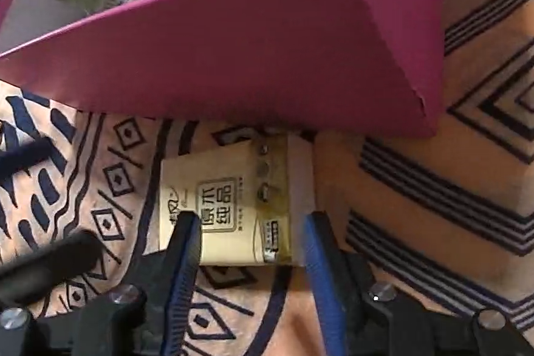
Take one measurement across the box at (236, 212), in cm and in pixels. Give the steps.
Actual span ≈ 5.1 cm
Edge pixels: (236, 143), (237, 265)
Apparent span = √((237 - 236)² + (265 - 143)²) = 122 px
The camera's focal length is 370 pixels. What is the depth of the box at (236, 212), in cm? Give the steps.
Depth = focal length × actual span / apparent span = 370 × 5.1 / 122 = 15.5 cm
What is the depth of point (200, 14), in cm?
7.9
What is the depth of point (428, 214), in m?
0.128
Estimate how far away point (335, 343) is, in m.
0.071
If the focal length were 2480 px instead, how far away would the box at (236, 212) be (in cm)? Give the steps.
Depth = focal length × actual span / apparent span = 2480 × 5.1 / 122 = 103.7 cm
